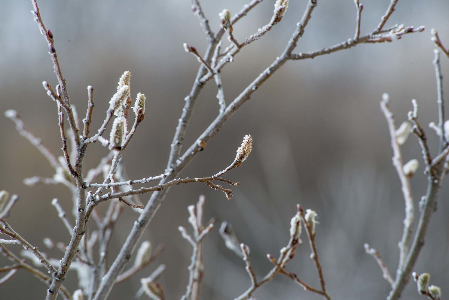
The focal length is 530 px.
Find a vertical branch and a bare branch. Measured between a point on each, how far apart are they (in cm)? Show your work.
Vertical branch: pixel (403, 184), depth: about 39.4 cm
Bare branch: pixel (380, 263), depth: about 37.9 cm
Offset in the image plane: about 6.1 cm
Depth offset = 39.4 - 37.9 = 1.5 cm
Distance = sqrt(offset in the image plane^2 + depth offset^2) = sqrt(6.1^2 + 1.5^2) = 6.3 cm
